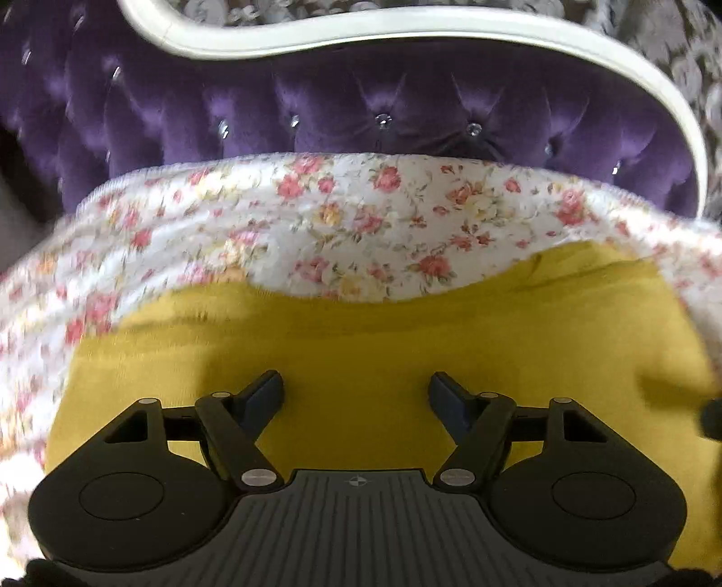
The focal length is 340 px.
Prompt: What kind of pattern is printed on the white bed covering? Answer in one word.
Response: floral

Prompt: Which one's further back, the surface at <460, 478> or the floral bedspread at <352, 203>?
Response: The floral bedspread at <352, 203>.

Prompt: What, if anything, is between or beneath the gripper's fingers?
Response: mustard-yellow fabric

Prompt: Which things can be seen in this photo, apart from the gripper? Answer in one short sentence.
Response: A mustard-yellow cloth item lies on a flowered bed covering in front of a purple tufted headboard with a white frame, with a patterned wall behind.

Prompt: Tell me if the surface at <387, 298> is farther away than the purple tufted headboard at <361, 113>. True or false?
Response: False.

